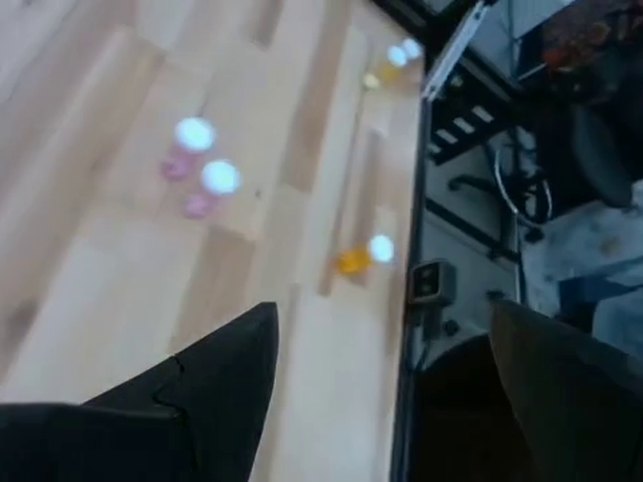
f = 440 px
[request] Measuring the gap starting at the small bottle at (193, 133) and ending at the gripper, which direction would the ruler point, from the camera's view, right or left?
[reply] right
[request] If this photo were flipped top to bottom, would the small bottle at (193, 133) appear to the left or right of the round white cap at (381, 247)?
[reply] left
